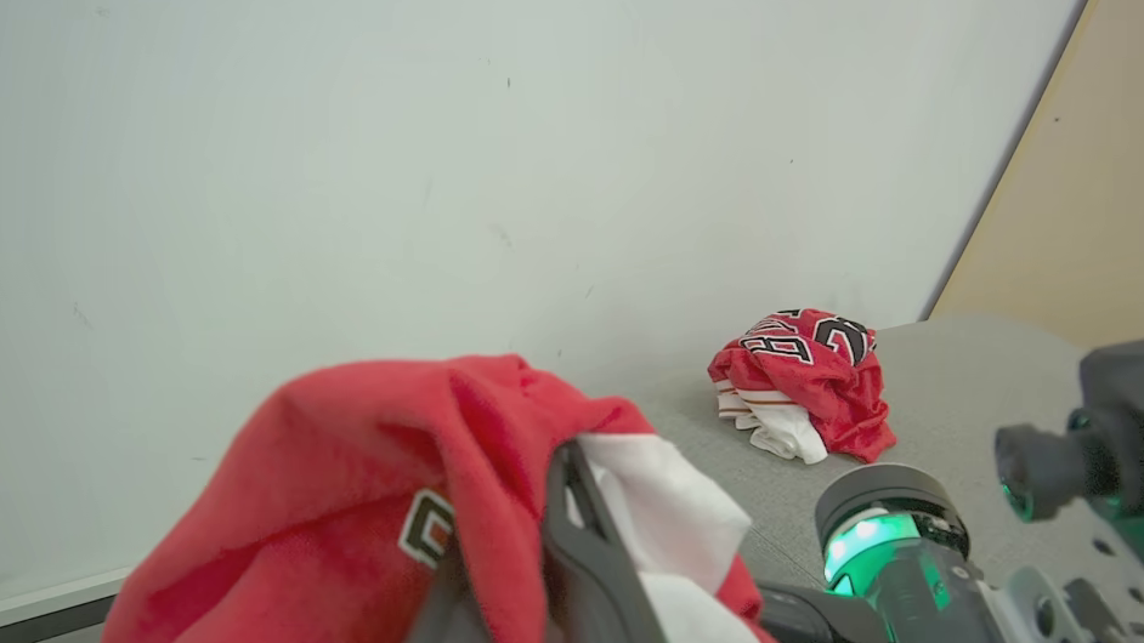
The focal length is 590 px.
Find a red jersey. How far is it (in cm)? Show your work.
Pixel: (814, 374)
Edges: (718, 406), (881, 376)
Apparent size = sqrt((881 - 718)^2 + (406 - 376)^2) = 166 px
Physical size: about 15.1 cm
Depth = focal length * physical size / apparent size = 590 * 15.1 / 166 = 53.7 cm
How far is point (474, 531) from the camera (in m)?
0.072
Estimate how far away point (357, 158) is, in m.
0.569
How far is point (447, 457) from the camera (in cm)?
7.3
